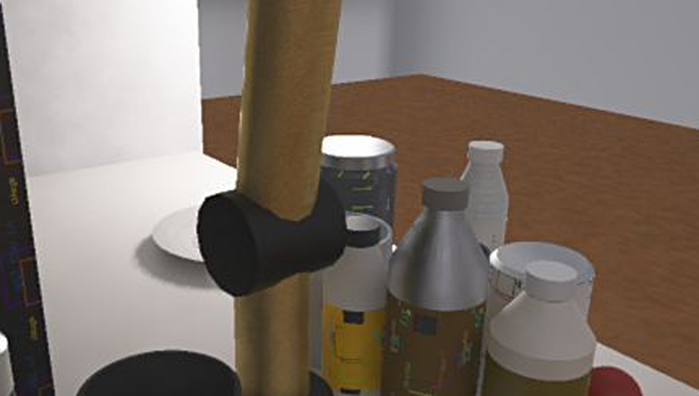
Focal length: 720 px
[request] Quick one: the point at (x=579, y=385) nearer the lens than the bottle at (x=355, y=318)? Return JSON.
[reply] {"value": true}
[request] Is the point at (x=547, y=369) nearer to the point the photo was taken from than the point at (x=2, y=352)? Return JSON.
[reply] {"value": false}
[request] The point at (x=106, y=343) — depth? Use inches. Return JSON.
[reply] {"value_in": 23.9}
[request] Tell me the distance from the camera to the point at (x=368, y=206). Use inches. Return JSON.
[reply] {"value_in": 26.7}
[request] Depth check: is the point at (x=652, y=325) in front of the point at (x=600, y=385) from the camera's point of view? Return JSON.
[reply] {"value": false}
